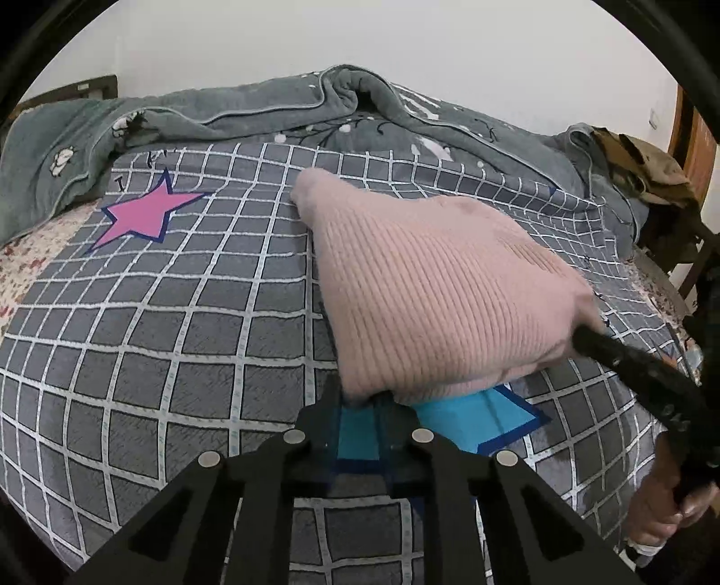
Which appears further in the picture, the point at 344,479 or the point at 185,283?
the point at 185,283

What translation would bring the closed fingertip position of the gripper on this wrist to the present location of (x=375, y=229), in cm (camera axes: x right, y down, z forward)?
(1.1, -8.0, 1.4)

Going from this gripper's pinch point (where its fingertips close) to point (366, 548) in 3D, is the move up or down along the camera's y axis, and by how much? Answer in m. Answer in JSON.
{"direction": "down", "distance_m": 0.076}

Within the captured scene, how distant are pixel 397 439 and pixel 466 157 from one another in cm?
51.7

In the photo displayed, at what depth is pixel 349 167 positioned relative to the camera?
393 millimetres

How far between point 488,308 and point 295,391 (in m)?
0.107

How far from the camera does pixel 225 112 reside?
33.4 cm

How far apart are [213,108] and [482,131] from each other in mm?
526

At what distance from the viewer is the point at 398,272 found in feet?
0.414

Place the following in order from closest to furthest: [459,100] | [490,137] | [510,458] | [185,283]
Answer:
[510,458]
[185,283]
[490,137]
[459,100]

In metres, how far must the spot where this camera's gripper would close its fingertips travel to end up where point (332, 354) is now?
0.035

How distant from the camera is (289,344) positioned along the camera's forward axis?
0.162m

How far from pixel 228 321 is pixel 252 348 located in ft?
0.094

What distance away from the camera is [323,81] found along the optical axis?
14.06 inches

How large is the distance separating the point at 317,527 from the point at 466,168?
510 mm

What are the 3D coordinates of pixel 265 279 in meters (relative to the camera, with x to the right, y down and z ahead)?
(-0.069, -0.026, 0.205)

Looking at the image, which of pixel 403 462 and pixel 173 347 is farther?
pixel 173 347

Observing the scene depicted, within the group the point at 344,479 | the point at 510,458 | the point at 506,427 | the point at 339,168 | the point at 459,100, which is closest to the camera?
the point at 510,458

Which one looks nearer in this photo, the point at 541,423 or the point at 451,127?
the point at 541,423

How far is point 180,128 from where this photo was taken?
30.6cm

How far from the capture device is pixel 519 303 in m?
0.125

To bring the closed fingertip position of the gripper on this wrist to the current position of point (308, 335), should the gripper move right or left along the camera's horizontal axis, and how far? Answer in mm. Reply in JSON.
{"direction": "left", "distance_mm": 29}

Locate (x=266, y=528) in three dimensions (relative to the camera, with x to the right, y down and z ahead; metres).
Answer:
(-0.019, 0.046, 0.044)

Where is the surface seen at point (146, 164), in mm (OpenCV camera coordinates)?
(-312, -222, 278)

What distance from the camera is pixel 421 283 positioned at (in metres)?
0.123

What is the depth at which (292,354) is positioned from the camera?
156mm

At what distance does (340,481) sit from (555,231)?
56.6 centimetres
